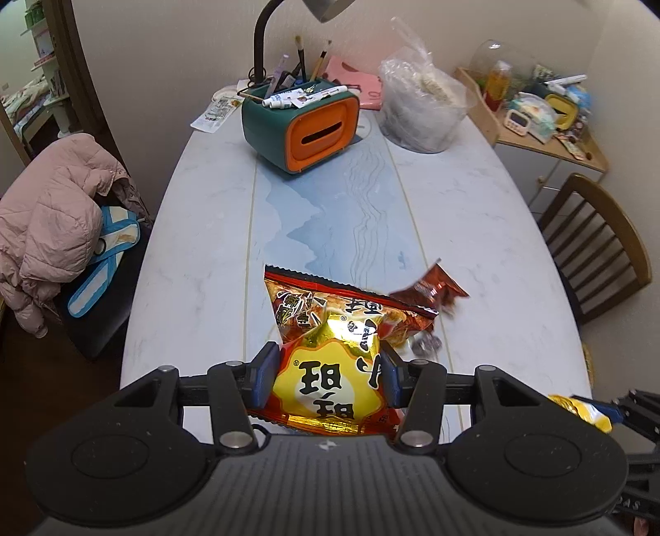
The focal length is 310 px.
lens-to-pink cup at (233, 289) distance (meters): Pink cup not found.
proximity winner the surface at (91, 384) vs the orange-and-green organiser at (300, 123): orange-and-green organiser at (300, 123)
table pixel: (198, 247)
red-and-gold snack bag (x, y): (330, 351)
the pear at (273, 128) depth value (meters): Not in view.
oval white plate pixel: Oval white plate not found.
